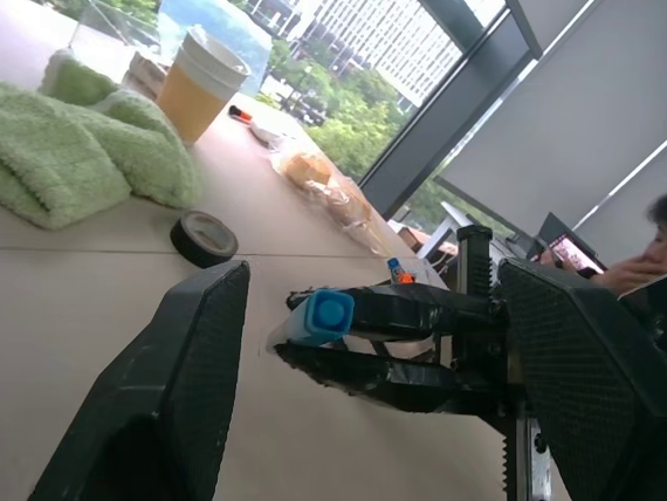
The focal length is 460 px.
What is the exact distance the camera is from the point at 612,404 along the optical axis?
0.209ft

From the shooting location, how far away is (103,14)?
461 mm

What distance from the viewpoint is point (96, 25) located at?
0.464 metres

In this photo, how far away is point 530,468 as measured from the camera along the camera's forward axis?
16.0 cm

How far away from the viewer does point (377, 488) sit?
281 mm

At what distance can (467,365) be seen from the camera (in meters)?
0.174

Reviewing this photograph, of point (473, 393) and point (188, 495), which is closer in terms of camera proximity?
point (188, 495)

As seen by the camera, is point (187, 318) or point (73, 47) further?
point (73, 47)

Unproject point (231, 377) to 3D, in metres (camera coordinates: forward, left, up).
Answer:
(0.089, 0.020, -0.025)

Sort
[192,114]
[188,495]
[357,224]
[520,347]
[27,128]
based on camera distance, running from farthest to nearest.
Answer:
[357,224], [192,114], [27,128], [520,347], [188,495]

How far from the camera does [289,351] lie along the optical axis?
0.143 meters

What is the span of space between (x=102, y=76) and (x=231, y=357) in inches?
13.66

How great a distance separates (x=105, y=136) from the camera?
309 mm

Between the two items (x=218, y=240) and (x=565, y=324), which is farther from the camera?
(x=218, y=240)

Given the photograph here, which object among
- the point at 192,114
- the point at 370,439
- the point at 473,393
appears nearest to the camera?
the point at 473,393

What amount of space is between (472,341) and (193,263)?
0.224m

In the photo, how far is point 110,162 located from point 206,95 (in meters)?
0.179

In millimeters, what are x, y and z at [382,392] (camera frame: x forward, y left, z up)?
(148, -16, -46)

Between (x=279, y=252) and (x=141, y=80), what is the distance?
22.8 cm

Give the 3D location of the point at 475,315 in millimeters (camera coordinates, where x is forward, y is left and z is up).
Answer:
(177, -54, -25)

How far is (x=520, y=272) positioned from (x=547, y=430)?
0.105 ft

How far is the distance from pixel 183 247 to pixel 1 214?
0.112m

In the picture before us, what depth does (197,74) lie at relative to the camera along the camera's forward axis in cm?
44.1
